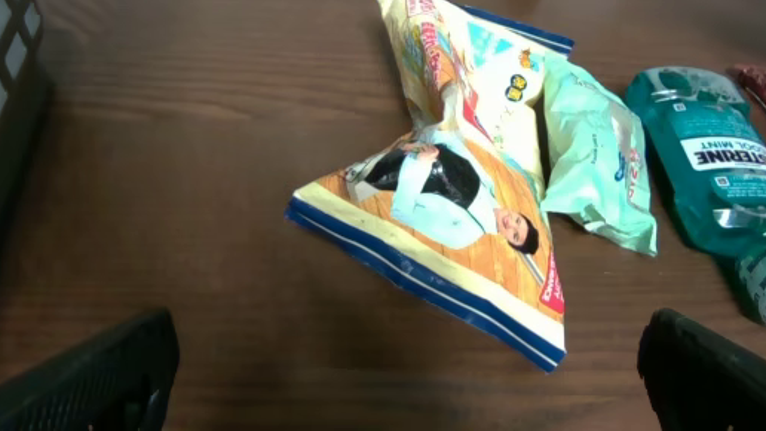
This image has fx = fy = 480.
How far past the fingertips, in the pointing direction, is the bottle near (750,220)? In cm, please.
Approximately 13.8 cm.
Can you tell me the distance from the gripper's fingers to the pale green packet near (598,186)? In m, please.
About 0.178 m from the pale green packet near (598,186).
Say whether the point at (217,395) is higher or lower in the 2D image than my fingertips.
The point at (217,395) is lower in the 2D image.
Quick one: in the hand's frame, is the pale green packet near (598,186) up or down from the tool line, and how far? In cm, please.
In gripper coordinates, the vertical correction needed to align with the pale green packet near (598,186) is 4.4 cm down.
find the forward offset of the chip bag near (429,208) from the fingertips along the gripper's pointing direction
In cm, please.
That'd be 9.7 cm.
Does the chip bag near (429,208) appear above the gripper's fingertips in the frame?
Yes.
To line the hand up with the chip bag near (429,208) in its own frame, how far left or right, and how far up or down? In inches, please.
In the tool frame, pointing the fingers straight at the chip bag near (429,208) calls for a shift of 0.4 in to the right and 1.2 in down.
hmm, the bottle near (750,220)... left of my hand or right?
Right, I think.
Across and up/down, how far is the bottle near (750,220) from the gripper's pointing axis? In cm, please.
The in-plane displacement from the gripper axis to the bottle near (750,220) amounts to 17.7 cm to the right and 6.2 cm down.
